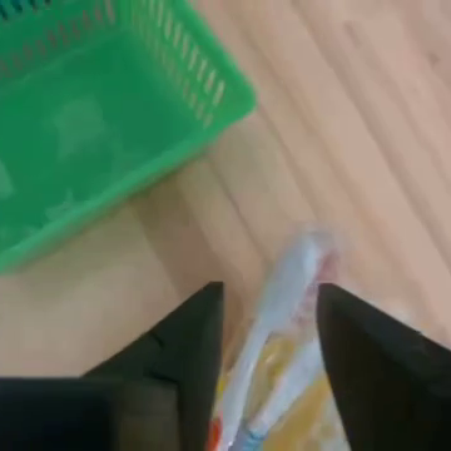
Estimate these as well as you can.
> Is the toothbrush located at 283,311 past the 0.17 metres mark from the gripper's fingertips when measured in a straight line? Return a boolean.
false
> Hey, the place where the toothbrush located at 283,311 is: how would the green tray located at 30,104 have to move to get there, in the camera's left/right, up/down and forward/back? (Unit: meters)
0.135 metres right, then 0.110 metres down, then 0.006 metres back
